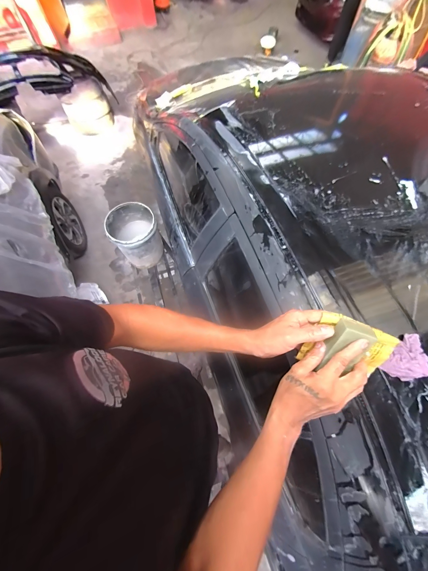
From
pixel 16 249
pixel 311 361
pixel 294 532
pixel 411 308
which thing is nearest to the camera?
pixel 311 361

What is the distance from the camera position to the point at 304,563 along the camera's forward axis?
2.293 ft

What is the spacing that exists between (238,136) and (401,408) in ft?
3.244

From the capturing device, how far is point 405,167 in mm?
757

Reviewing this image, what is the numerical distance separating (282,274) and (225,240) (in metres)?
0.264

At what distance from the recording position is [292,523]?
707 millimetres

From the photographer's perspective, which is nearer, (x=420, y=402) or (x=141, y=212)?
(x=420, y=402)

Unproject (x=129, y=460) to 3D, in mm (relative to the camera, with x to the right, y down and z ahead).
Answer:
(-83, 172, 228)

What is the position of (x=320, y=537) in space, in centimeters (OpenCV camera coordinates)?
(29.2, 69.0, 63.7)

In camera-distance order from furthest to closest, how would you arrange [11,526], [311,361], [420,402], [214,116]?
[214,116], [420,402], [311,361], [11,526]

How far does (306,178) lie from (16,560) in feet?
2.979

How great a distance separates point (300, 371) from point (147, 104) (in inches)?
98.31

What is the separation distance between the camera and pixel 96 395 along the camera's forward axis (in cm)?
23.6

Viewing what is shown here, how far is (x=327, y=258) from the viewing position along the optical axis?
648 mm

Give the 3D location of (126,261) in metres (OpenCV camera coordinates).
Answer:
(-0.819, -0.224, 2.180)

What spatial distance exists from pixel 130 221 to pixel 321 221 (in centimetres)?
124.9

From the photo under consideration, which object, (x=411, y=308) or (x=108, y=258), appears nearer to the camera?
(x=411, y=308)

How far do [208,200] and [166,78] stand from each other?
1.956 m

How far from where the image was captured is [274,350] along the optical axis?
1.213 feet

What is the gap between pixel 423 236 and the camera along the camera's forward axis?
65.3cm

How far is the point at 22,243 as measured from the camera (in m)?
1.325

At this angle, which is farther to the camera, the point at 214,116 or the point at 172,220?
the point at 172,220

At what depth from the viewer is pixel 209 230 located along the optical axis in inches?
37.81
